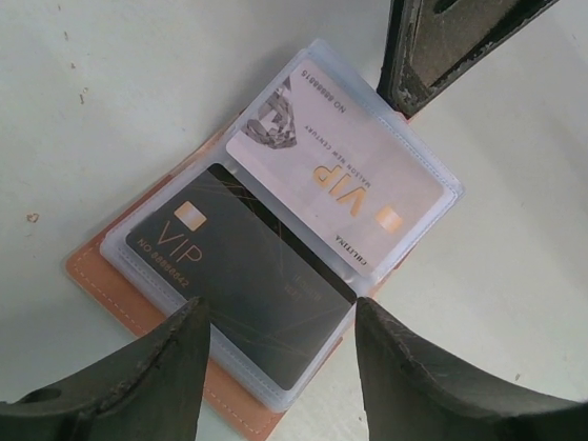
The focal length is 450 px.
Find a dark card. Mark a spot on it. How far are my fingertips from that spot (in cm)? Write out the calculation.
Where the fingertips would meet: at (281, 308), depth: about 14.9 cm
Dark card: at (214, 241), depth: about 18.2 cm
Ahead = object depth - fingertip depth = 18.2 - 14.9 = 3.3 cm
Right of the fingertips: about -2.8 cm
Down from the fingertips: about -2.3 cm
Distance = sqrt(ahead^2 + right^2 + down^2) = sqrt(3.3^2 + (-2.8)^2 + (-2.3)^2) = 4.9 cm
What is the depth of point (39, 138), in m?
0.183
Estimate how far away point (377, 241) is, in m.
0.209
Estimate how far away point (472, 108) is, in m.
0.268
